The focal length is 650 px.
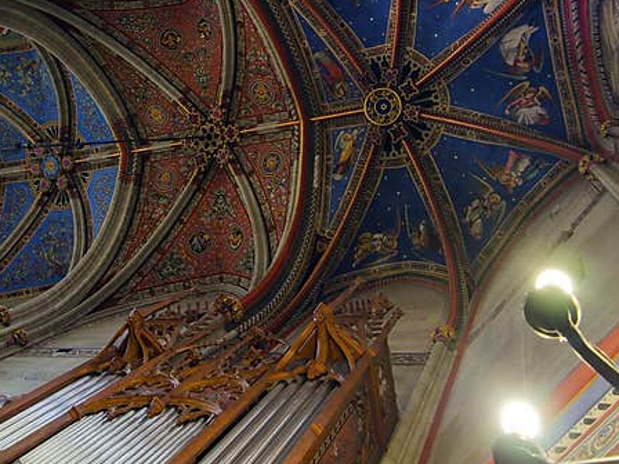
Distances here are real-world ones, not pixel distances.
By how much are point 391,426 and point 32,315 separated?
667cm

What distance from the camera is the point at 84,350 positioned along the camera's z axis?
10.3 metres

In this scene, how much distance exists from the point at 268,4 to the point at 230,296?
5.26 metres

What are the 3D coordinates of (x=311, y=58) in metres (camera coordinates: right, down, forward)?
(0.03, -3.17, 11.72)

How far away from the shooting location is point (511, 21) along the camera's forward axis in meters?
10.4

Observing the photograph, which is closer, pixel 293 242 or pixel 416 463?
pixel 416 463

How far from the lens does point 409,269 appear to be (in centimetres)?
1225

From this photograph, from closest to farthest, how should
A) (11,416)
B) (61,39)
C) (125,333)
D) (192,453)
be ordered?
1. (192,453)
2. (11,416)
3. (125,333)
4. (61,39)

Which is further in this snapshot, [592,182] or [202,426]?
[592,182]

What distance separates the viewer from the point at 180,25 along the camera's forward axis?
11926 mm

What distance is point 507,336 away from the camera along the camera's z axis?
25.9 ft

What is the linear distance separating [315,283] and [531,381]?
6.17 metres

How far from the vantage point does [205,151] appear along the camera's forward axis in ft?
41.2

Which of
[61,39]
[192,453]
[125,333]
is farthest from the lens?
[61,39]

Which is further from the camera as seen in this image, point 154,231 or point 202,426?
point 154,231

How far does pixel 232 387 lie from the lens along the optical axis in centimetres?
744

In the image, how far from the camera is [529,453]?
2736 millimetres

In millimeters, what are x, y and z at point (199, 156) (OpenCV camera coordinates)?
(-2166, -1489, 12602)

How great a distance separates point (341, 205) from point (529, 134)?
11.3 ft

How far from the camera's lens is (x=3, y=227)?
1278 cm

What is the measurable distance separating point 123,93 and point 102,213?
2454 millimetres

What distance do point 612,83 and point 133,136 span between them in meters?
8.46

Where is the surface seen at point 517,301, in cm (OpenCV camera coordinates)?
(255, 83, 848)
